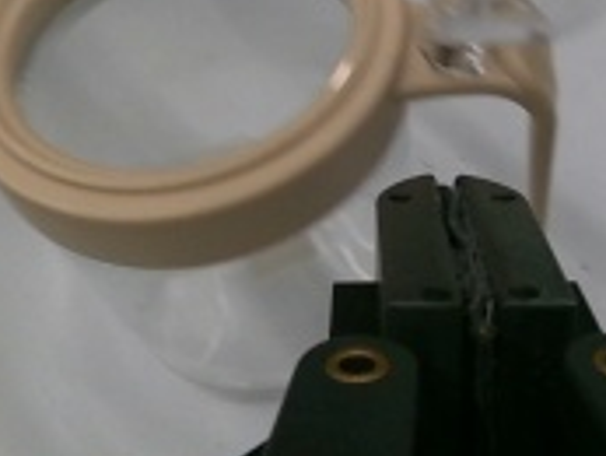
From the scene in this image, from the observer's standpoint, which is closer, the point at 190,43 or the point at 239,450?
the point at 239,450

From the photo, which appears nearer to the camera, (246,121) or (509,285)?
(509,285)

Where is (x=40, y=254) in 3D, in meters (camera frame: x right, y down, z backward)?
(-0.073, 0.007, -0.224)

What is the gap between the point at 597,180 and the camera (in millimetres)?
210

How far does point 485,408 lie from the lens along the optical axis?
0.077 meters

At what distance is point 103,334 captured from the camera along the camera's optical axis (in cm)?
20.9

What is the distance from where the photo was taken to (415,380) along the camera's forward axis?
0.068 m

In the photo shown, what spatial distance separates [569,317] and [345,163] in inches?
2.20

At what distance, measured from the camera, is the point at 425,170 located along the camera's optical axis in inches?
8.69

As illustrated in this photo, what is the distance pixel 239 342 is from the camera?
0.203 meters

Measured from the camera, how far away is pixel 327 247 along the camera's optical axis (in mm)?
212

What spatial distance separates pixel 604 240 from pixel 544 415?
140 mm

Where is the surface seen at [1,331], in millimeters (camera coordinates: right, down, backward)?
(-80, 27, -214)

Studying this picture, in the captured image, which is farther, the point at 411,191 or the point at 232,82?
the point at 232,82

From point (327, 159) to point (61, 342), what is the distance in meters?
0.120

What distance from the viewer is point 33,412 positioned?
0.202 metres

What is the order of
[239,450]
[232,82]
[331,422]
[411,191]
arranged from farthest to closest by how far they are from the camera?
1. [232,82]
2. [239,450]
3. [411,191]
4. [331,422]

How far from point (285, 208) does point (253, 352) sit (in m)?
0.087

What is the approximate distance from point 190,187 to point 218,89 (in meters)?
0.133

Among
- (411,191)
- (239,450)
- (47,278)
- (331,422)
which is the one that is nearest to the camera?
(331,422)

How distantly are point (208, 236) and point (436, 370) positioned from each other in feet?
0.174

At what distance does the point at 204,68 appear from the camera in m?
0.250

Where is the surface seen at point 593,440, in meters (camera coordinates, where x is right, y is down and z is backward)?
(0.024, 0.018, -0.062)
